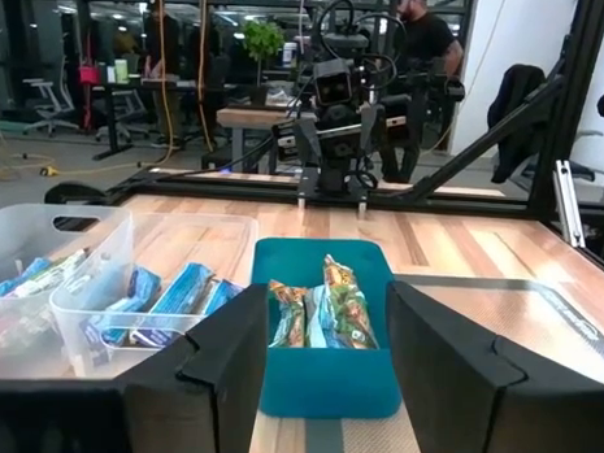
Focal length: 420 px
Pick the nearer of pixel 173,377 and pixel 531,34. Reply in plain English. -> Of pixel 173,377 and pixel 531,34, the camera is closer to pixel 173,377.
Pick the nearer of pixel 257,31 and pixel 55,86. Reply in plain English. -> Of pixel 257,31 and pixel 55,86, the camera is closer to pixel 257,31.
Pick the nearer of pixel 431,274 and pixel 266,249. Reply in plain English. -> Of pixel 431,274 and pixel 266,249, the camera is closer to pixel 266,249.
Report the depth value at pixel 268,404. Give it in cm. Reply in plain English. -> Seen from the camera, pixel 268,404 lies at a depth of 30.1 centimeters.
Estimate the true distance between pixel 55,86 and pixel 173,377. Give it in cm. Reply in plain English. -> The Euclidean distance from pixel 55,86 to pixel 173,377 measures 499.2 centimeters.
